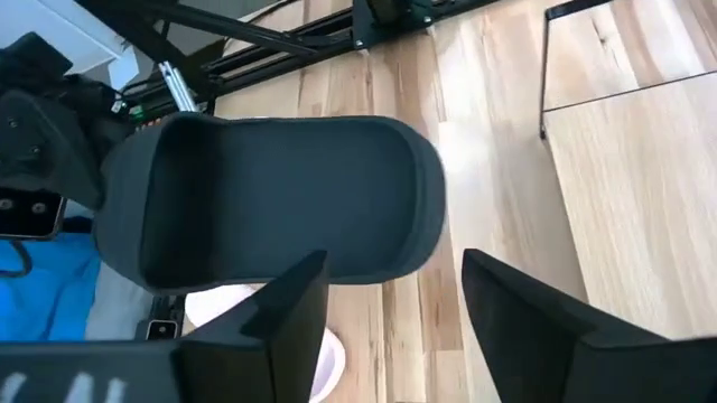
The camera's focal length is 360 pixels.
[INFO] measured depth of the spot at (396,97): 52.7 cm
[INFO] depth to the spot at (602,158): 34.6 cm
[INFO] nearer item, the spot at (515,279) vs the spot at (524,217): the spot at (515,279)
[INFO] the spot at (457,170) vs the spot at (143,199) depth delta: 28.2 cm
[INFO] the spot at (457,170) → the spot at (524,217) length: 9.8 cm
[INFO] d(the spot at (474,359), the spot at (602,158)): 23.6 cm
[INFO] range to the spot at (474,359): 37.1 cm
